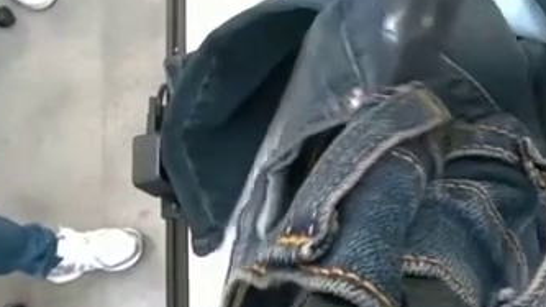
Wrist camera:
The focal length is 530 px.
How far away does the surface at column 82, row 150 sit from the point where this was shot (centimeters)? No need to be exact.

Approximately 156 centimeters.

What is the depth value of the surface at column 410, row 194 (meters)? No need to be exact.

Approximately 0.10 meters.

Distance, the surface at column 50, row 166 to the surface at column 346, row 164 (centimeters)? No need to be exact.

Approximately 161 centimeters.

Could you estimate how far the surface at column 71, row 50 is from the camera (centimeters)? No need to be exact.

Approximately 171 centimeters.

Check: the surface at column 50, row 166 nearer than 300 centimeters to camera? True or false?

True.

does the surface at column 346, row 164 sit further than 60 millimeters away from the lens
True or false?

True.

